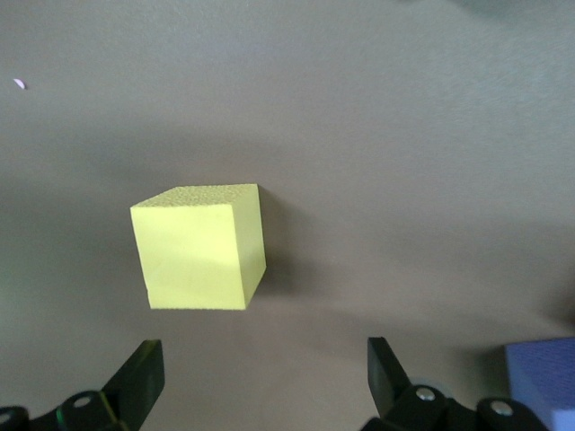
[request] What horizontal direction, left or right, takes the purple block located at (540, 365) to the yellow block located at (199, 233) in this picture?
[reply] Left
[request] The purple block located at (540, 365) remains still. In the picture, must the yellow block located at (199, 233) travel down or up to get to it?
[reply] Down
